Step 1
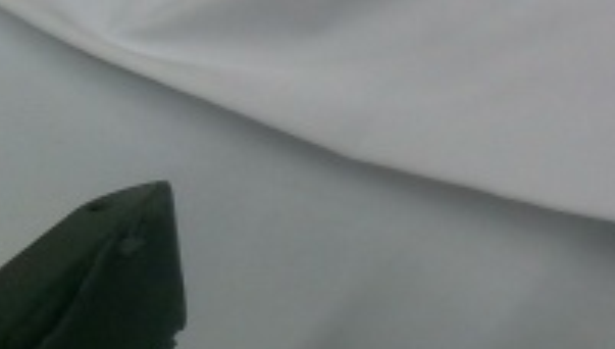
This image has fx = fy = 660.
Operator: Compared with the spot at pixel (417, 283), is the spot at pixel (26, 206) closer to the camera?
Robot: Nope.
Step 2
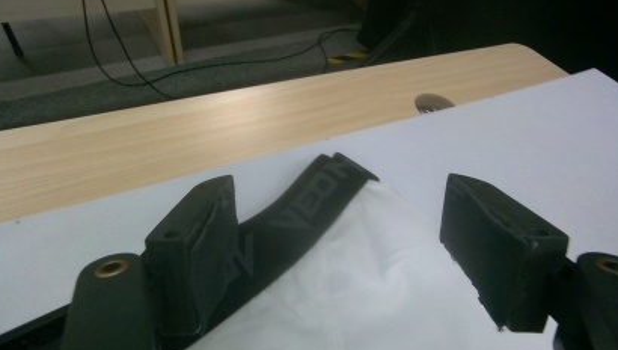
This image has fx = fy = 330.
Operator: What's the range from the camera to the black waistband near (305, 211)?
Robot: 19.8 centimetres.
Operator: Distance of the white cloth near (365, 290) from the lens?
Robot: 18.7 centimetres.
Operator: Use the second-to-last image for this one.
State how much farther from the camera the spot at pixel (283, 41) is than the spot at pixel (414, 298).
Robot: 4.4 centimetres.
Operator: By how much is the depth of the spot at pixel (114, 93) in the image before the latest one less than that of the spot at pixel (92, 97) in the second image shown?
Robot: 96.1 centimetres.
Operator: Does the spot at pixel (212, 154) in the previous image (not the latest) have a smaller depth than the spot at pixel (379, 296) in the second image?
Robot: Yep.
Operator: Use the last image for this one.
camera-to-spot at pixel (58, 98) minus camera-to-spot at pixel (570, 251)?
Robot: 87.9 centimetres.
